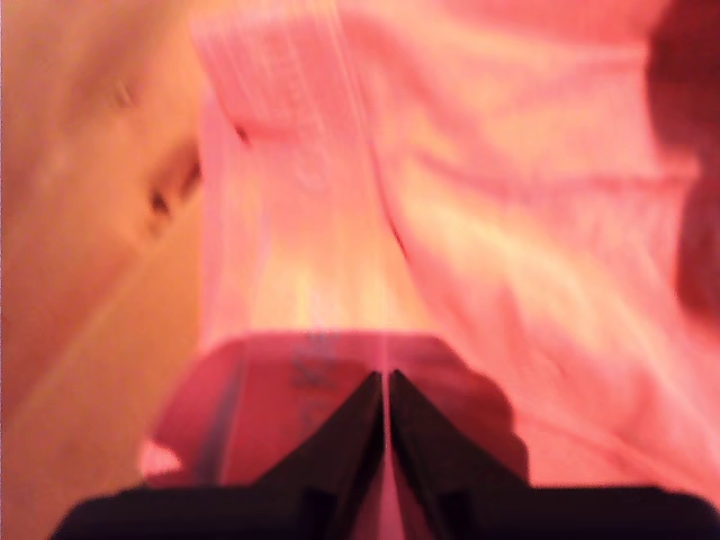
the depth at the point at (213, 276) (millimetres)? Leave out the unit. 168
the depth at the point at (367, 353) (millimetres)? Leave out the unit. 154
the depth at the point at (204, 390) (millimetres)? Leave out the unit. 164
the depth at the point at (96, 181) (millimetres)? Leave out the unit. 187
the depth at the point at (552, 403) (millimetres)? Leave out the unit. 145
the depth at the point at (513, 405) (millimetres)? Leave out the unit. 146
